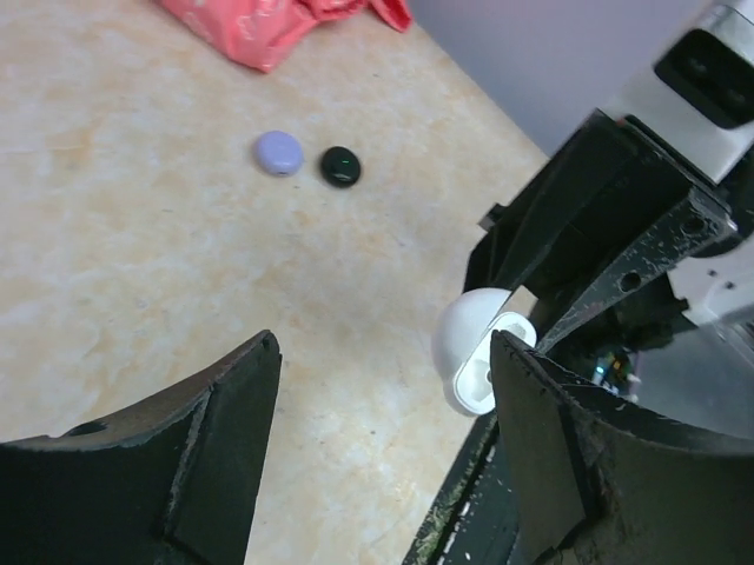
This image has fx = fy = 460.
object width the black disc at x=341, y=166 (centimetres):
4.6
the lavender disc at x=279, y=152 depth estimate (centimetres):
47.0
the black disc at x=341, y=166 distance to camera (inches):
19.8
